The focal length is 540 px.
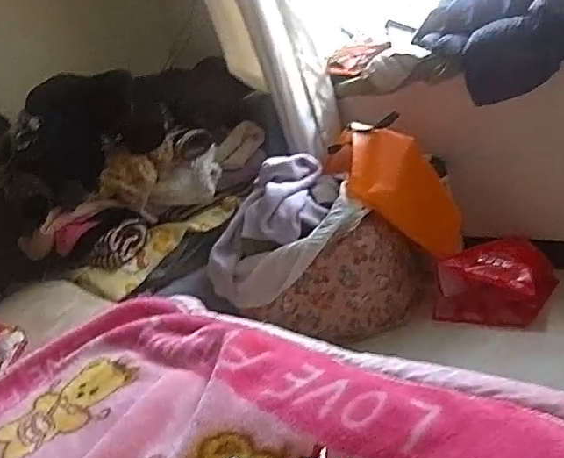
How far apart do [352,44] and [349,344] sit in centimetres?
117.0

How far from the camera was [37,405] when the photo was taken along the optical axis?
2.146ft

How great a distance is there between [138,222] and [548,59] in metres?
1.317

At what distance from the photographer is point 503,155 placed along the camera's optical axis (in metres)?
1.496

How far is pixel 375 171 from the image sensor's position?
58.44 inches

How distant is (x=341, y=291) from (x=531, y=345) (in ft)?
1.752

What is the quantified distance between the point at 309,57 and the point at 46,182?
0.992 meters

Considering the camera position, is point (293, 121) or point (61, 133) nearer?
point (61, 133)

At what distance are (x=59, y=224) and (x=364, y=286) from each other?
0.996m

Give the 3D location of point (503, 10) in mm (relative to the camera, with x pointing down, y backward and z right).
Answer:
(-635, -1325, 585)

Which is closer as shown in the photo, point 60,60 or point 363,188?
point 363,188

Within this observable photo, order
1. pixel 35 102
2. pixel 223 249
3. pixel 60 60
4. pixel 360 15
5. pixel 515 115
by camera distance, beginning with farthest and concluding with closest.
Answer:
pixel 60 60, pixel 360 15, pixel 35 102, pixel 223 249, pixel 515 115

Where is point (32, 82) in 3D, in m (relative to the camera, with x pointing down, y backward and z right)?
(-0.738, -2.298, -1.166)

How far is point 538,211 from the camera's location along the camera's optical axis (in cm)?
147.9

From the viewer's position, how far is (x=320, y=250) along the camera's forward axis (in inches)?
57.04

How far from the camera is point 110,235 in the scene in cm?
169.3

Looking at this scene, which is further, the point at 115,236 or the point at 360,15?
the point at 360,15

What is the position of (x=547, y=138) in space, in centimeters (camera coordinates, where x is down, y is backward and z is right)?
(-28.3, -136.2, 72.4)

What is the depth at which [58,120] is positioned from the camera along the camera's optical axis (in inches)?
67.57

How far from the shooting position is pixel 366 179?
148.1cm

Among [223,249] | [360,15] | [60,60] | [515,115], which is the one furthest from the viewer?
[60,60]

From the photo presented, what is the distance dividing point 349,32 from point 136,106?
966 millimetres

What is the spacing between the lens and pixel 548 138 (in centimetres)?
135.8
